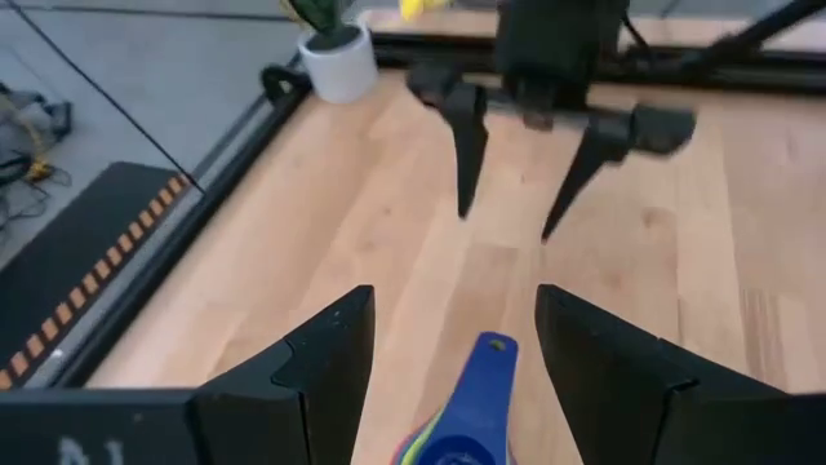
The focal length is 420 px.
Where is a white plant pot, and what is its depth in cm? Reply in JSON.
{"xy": [342, 70], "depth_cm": 56.9}
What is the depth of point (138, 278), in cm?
43.4
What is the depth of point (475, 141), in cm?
28.4
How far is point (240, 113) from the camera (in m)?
2.21
